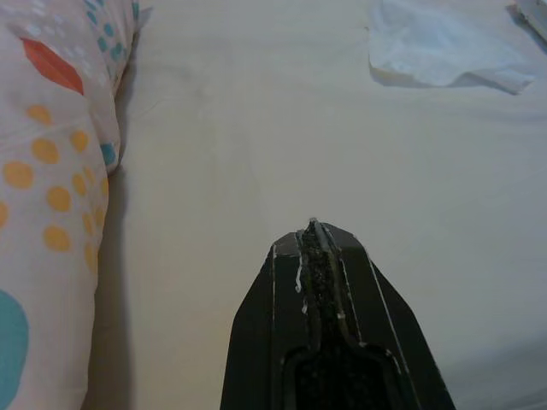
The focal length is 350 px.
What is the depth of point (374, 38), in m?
0.33
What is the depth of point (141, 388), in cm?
18.9
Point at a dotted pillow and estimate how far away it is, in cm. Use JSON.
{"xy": [51, 170], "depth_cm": 18.6}
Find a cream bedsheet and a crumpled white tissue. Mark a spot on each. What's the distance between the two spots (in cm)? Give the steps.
Cream bedsheet: pixel (256, 153), depth ≈ 28.3 cm
Crumpled white tissue: pixel (440, 43), depth ≈ 29.3 cm
Gap in the image plane ≈ 18.2 cm
Depth gap = 29.3 - 28.3 = 1.0 cm
Distance = sqrt(gap in the image plane^2 + depth gap^2) = sqrt(18.2^2 + 1.0^2) = 18.2 cm
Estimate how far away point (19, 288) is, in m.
0.14
